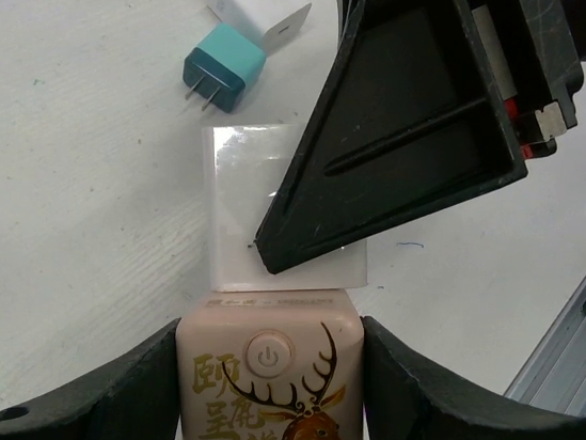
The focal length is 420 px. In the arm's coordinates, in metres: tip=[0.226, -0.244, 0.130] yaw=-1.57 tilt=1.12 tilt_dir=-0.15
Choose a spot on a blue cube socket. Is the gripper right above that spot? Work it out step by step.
Blue cube socket: at (223, 66)
Where the gripper would land: (275, 323)
Error right in the picture ≈ -0.014 m
Error up in the picture ≈ 0.176 m
Picture right, in the arm's axes = (cos(yaw), sin(yaw)) = (cos(-1.57), sin(-1.57)) = (0.001, -1.000)
Picture up, in the arm's axes = (-sin(yaw), cos(yaw)) = (1.000, 0.001)
Move = error right × picture right + error up × picture up = -0.014 × (0.001, -1.000) + 0.176 × (1.000, 0.001) = (0.176, 0.014) m
New position = tip + move = (0.226, -0.244) + (0.176, 0.014) = (0.402, -0.230) m
Length of the move = √(0.176² + 0.014²) = 0.177 m
Lined up (within 0.02 m)? 0.177 ≥ 0.02, so no
